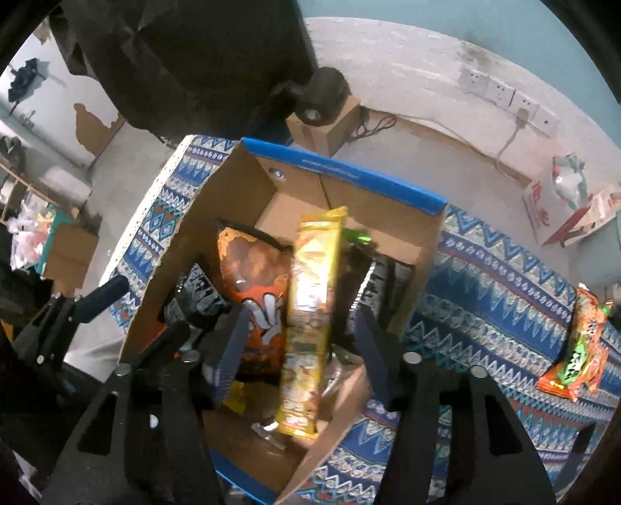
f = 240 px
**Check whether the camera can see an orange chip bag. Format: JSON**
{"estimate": true}

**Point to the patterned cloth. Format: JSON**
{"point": [485, 279]}

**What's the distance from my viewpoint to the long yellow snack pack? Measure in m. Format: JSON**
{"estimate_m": 0.199}

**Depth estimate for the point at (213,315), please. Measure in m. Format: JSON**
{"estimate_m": 0.178}

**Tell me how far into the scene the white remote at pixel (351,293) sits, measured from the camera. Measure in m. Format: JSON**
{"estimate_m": null}

